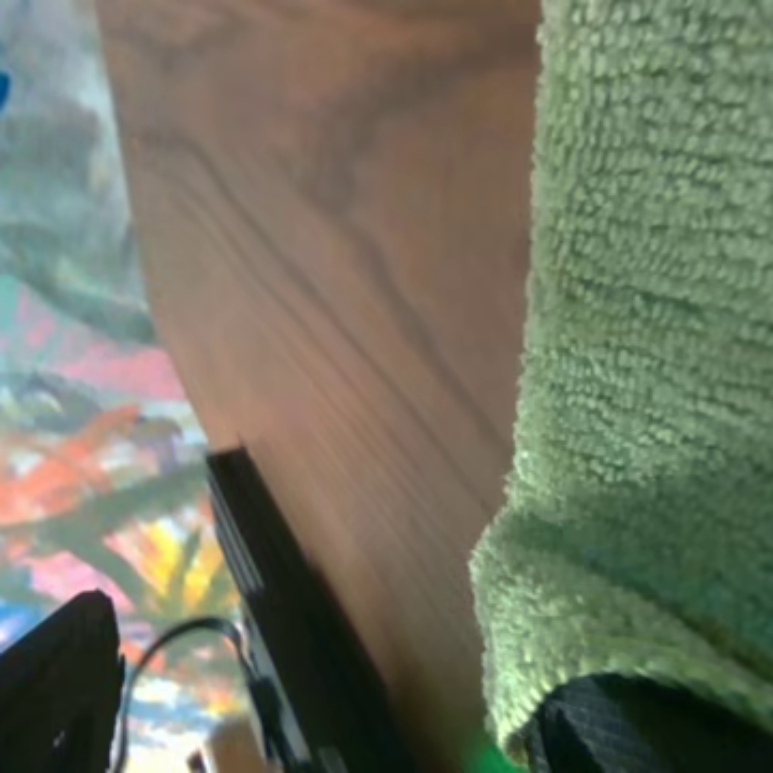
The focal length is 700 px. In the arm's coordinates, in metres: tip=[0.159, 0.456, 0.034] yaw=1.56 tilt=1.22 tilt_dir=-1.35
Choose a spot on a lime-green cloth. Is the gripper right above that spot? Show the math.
Lime-green cloth: pixel (746, 344)
Going straight down, the gripper lands at: (593, 542)
Gap right in the image ≈ 0.011 m
Gap up in the image ≈ 0.044 m
Image right, in the arm's axes = (cos(yaw), sin(yaw)) = (cos(1.56), sin(1.56)) = (0.011, 1.000)
Image up, in the arm's axes = (-sin(yaw), cos(yaw)) = (-1.000, 0.011)
Move = gap right · image right + gap up · image up = 0.011 · (0.011, 1.000) + 0.044 · (-1.000, 0.011) = (-0.044, 0.011) m
Target = tip + move = (0.159, 0.456) + (-0.044, 0.011) = (0.115, 0.467) m
Length of the move = √((-0.044)² + 0.011²) = 0.045 m
Lined up (within 0.02 m)? 0.045 ≥ 0.02, so no
